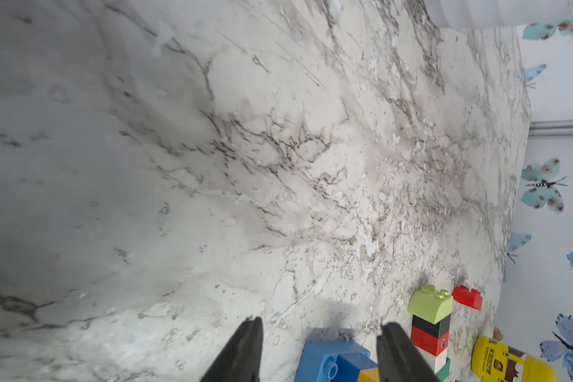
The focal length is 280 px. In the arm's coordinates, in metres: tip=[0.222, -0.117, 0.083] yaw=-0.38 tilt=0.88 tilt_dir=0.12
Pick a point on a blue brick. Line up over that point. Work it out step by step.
Blue brick: at (318, 370)
Spot straight below the gripper: (213, 268)
Gap right in the image: about 0.061 m
Gap up in the image: about -0.080 m
Image right, in the arm's axes = (cos(yaw), sin(yaw)) = (cos(-0.38), sin(-0.38)) = (0.929, -0.371)
Image up, in the arm's axes = (-sin(yaw), cos(yaw)) = (0.371, 0.929)
Move = gap right * image right + gap up * image up = 0.061 * (0.929, -0.371) + (-0.080) * (0.371, 0.929) = (0.027, -0.097) m
Goal = tip + move = (0.222, -0.117) + (0.027, -0.097) = (0.249, -0.214) m
Length of the move = sqrt(0.027^2 + (-0.097)^2) = 0.101 m
Lined up already (within 0.02 m)? 0.101 >= 0.02, so no
